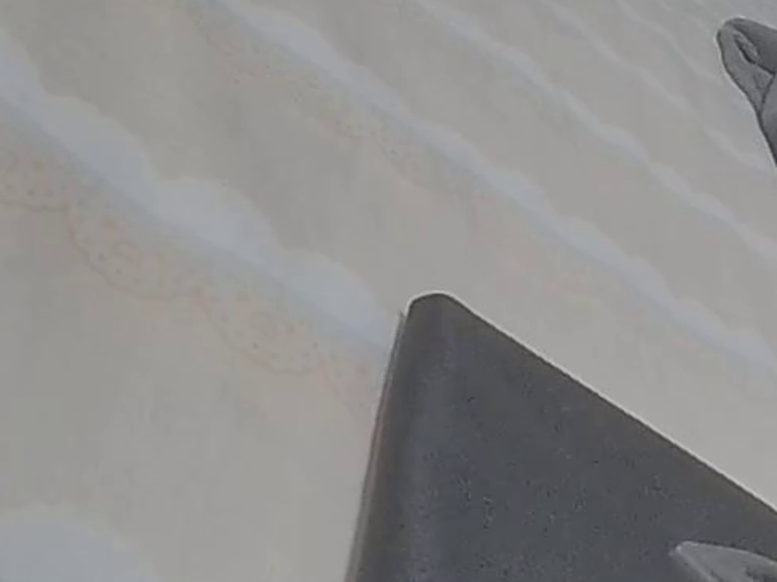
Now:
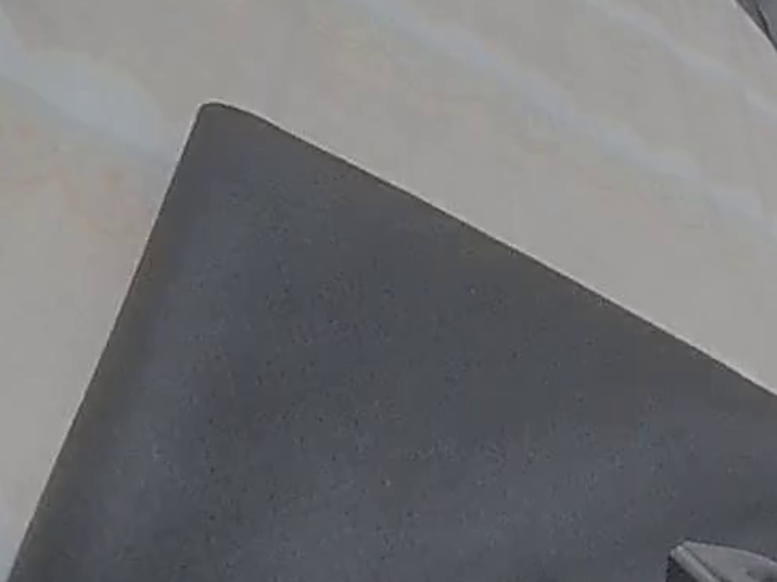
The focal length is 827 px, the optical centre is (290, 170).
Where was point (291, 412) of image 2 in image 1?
[530, 578]
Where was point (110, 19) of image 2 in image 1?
[339, 222]
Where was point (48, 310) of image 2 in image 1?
[329, 490]
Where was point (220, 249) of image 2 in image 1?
[466, 443]
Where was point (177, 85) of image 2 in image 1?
[394, 285]
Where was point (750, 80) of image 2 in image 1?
out of view
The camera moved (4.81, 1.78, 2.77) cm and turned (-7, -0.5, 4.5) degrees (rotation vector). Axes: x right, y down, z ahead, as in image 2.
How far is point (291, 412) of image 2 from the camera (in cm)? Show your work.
In image 1: (530, 578)
Lens distortion: too large to triangulate
Depth: about 11.2 cm
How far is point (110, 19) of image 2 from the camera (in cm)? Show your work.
In image 1: (339, 222)
Lens distortion: small
Without the rotation = (339, 222) rotated by (7, 0.5, -4.5) degrees = (346, 117)
Parallax in x = 346 - 110 = 236 px
Pixels from centre = 346 - 290 = 56 px
Depth = (focal length * move right - pixels from centre * move ahead) / parallax = (827 * 4.81 - 56 * 2.77) / 236 = (3977.87 - 155.12) / 236 = 3822.75 / 236 = 16.2 cm
